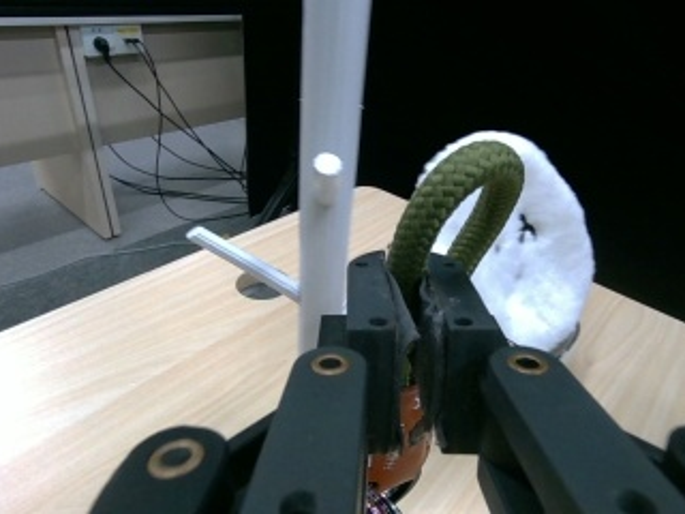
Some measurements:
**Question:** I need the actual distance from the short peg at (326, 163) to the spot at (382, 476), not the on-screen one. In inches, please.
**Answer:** 3.1 inches

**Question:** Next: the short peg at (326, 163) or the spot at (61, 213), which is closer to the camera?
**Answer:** The short peg at (326, 163)

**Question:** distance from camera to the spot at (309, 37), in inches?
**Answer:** 5.7 inches

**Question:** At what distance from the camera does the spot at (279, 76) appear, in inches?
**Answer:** 51.5 inches

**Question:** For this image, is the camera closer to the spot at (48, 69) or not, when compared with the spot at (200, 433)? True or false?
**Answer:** False

